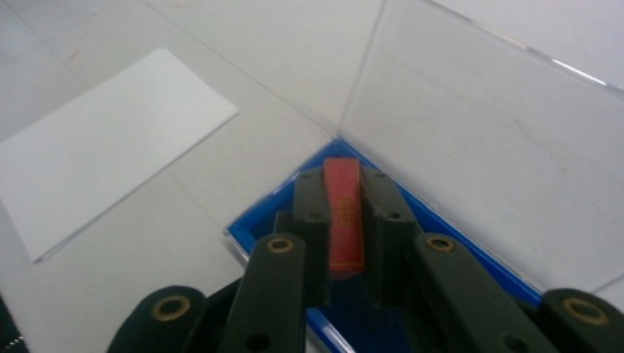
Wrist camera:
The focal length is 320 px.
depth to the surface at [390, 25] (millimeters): 261
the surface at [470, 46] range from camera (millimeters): 242
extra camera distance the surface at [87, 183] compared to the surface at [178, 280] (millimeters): 34
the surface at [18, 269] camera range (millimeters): 182
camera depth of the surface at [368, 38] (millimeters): 255
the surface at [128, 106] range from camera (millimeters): 237
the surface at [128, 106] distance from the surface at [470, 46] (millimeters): 261
